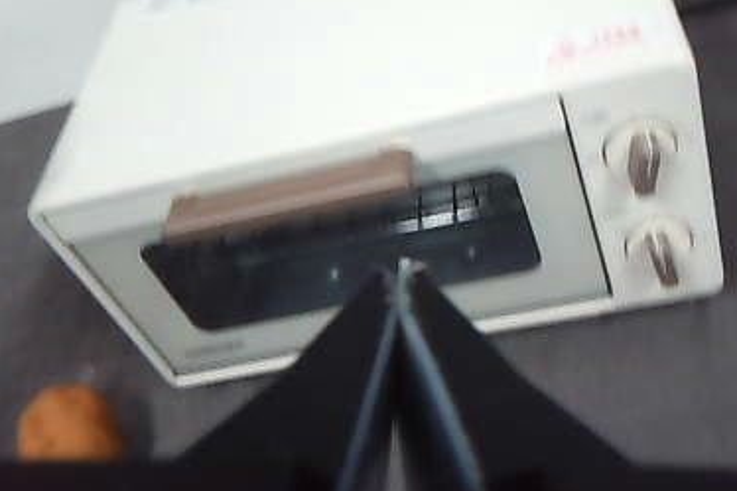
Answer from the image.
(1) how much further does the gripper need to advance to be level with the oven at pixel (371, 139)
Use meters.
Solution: About 0.295 m
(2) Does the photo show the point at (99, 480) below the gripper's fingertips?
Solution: Yes
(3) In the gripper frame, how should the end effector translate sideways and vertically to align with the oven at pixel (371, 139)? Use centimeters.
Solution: 1.6 cm left; 9.9 cm down
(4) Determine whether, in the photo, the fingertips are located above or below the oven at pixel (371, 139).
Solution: Below
